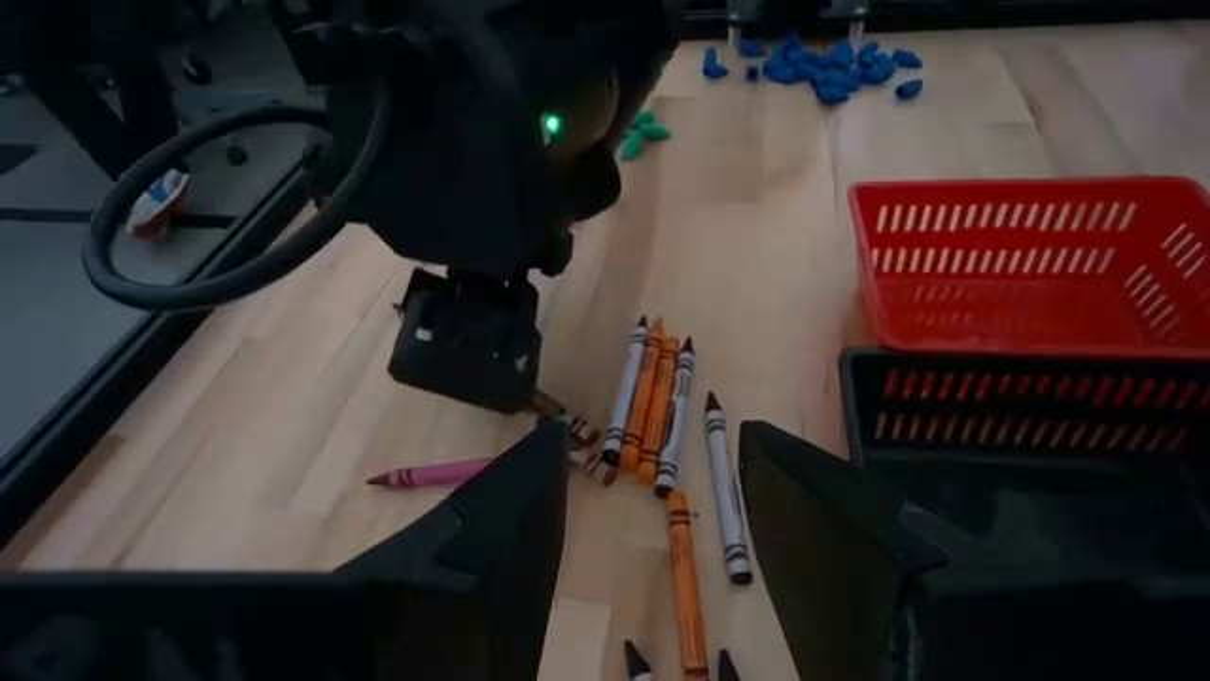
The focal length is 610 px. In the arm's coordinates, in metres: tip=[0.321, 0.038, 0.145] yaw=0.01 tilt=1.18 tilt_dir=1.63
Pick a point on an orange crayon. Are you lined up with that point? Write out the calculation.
Orange crayon: pixel (687, 623)
Spot straight below the gripper: below the image
Error right in the image: about 0.001 m
Error up in the image: about 0.029 m
Image right, in the arm's axes = (cos(yaw), sin(yaw)) = (cos(0.01), sin(0.01)) = (1.000, 0.010)
Image up, in the arm's axes = (-sin(yaw), cos(yaw)) = (-0.010, 1.000)
Move = error right * image right + error up * image up = 0.001 * (1.000, 0.010) + 0.029 * (-0.010, 1.000) = (0.001, 0.029) m
Goal = tip + move = (0.321, 0.038) + (0.001, 0.029) = (0.322, 0.067) m
Distance to move = sqrt(0.001^2 + 0.029^2) = 0.029 m
Lined up (within 0.02 m)? 0.029 >= 0.02, so no
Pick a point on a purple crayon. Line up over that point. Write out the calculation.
Purple crayon: pixel (443, 473)
Spot straight below the gripper: below the image
Error right in the image: about -0.105 m
Error up in the image: about 0.101 m
Image right, in the arm's axes = (cos(yaw), sin(yaw)) = (cos(0.01), sin(0.01)) = (1.000, 0.010)
Image up, in the arm's axes = (-sin(yaw), cos(yaw)) = (-0.010, 1.000)
Move = error right * image right + error up * image up = -0.105 * (1.000, 0.010) + 0.101 * (-0.010, 1.000) = (-0.106, 0.100) m
Goal = tip + move = (0.321, 0.038) + (-0.106, 0.100) = (0.215, 0.138) m
Distance to move = sqrt((-0.106)^2 + 0.100^2) = 0.146 m
Lined up already (within 0.02 m)? 0.146 >= 0.02, so no
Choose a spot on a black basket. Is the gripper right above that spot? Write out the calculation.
Black basket: pixel (1044, 409)
Spot straight below the gripper: below the image
Error right in the image: about 0.150 m
Error up in the image: about 0.093 m
Image right, in the arm's axes = (cos(yaw), sin(yaw)) = (cos(0.01), sin(0.01)) = (1.000, 0.010)
Image up, in the arm's axes = (-sin(yaw), cos(yaw)) = (-0.010, 1.000)
Move = error right * image right + error up * image up = 0.150 * (1.000, 0.010) + 0.093 * (-0.010, 1.000) = (0.149, 0.095) m
Goal = tip + move = (0.321, 0.038) + (0.149, 0.095) = (0.470, 0.133) m
Distance to move = sqrt(0.149^2 + 0.095^2) = 0.177 m
Lined up (within 0.02 m)? 0.177 >= 0.02, so no
